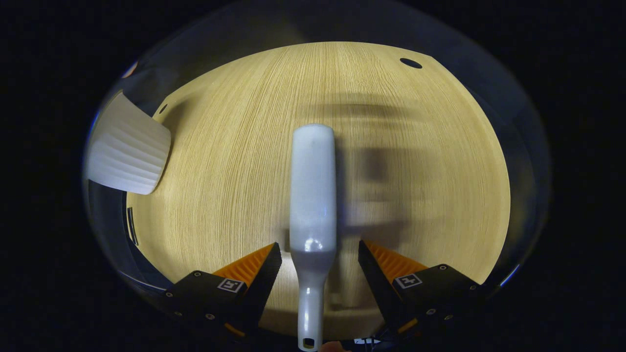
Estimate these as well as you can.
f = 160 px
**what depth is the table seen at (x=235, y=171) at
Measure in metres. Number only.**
0.180

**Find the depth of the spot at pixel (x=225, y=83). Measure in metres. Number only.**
0.254

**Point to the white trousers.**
Not found

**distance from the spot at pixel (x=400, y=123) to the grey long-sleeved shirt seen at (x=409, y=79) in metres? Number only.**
Not in the image

